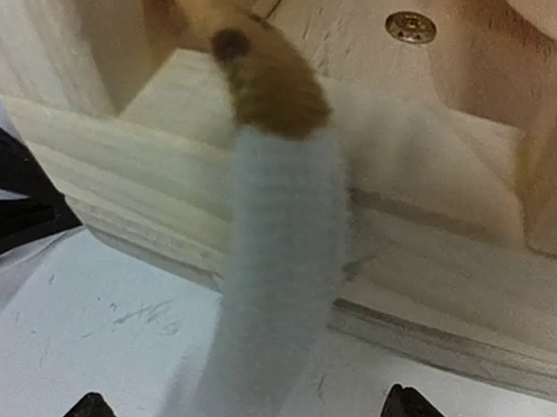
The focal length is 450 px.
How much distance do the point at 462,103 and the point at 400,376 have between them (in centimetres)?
10.3

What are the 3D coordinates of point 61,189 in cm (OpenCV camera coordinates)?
(-3.7, -0.3, 7.1)

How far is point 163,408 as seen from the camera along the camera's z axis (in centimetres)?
14.7

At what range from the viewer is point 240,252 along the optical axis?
0.047 meters

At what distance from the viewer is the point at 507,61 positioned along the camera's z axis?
0.089 metres

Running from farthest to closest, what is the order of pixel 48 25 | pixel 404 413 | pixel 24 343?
pixel 24 343
pixel 404 413
pixel 48 25

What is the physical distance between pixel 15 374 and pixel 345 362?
0.129m

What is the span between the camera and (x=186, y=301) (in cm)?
16.9

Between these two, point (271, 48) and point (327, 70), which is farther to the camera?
point (327, 70)

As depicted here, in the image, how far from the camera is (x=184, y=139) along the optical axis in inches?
1.84

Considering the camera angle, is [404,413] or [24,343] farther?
[24,343]

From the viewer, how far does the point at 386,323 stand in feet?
0.204

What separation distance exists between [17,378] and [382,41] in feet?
0.572

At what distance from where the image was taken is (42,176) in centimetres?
16.2

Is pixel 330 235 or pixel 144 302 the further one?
pixel 144 302

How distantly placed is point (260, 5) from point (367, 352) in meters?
0.119

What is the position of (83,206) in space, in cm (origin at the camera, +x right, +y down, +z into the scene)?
(-3.4, 0.0, 7.3)

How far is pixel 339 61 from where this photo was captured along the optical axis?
9.2 centimetres

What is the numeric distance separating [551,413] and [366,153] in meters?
0.153

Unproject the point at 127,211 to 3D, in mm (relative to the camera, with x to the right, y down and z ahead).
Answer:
(-23, 1, 67)

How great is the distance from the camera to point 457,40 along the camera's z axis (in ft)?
0.308

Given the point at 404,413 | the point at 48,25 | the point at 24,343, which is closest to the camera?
the point at 48,25

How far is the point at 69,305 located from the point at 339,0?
151mm
